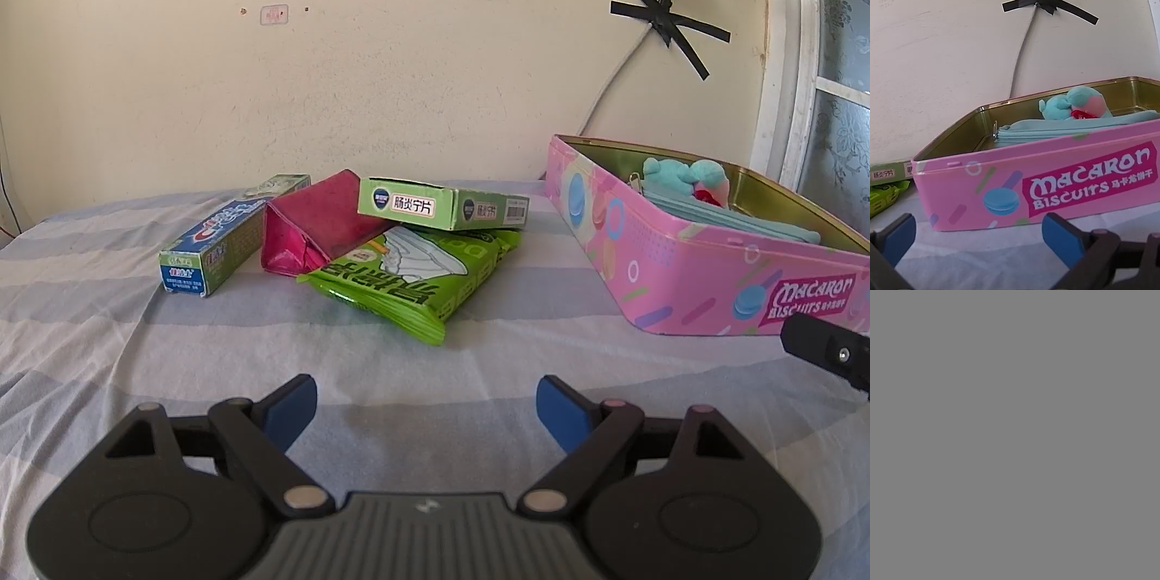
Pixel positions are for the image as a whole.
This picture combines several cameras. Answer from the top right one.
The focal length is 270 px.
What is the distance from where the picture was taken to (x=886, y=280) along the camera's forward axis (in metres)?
0.06

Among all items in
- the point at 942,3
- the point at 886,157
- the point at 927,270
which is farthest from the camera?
the point at 886,157

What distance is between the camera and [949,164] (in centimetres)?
20.5

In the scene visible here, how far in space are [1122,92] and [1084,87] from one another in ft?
0.38

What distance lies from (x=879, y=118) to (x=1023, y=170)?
1.440 ft

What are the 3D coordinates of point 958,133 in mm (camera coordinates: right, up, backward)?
(-78, 16, -363)

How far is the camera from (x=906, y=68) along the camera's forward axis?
1.613 ft

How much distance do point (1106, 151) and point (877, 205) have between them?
0.26m

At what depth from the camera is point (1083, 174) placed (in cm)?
19.6

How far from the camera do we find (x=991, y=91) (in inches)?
20.63

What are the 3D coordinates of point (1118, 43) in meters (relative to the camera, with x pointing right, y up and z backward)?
(0.228, 0.219, -0.518)

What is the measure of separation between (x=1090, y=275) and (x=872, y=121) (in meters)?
0.56

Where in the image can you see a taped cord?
[1019, 53]

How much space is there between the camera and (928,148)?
10.38 inches

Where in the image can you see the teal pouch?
(1065, 130)

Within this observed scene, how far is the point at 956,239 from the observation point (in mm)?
217

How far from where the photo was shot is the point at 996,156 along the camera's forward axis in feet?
0.65

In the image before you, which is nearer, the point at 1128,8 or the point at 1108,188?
the point at 1108,188

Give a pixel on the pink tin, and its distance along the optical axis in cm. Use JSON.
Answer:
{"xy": [1083, 185], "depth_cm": 19.9}

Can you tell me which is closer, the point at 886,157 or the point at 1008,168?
the point at 1008,168
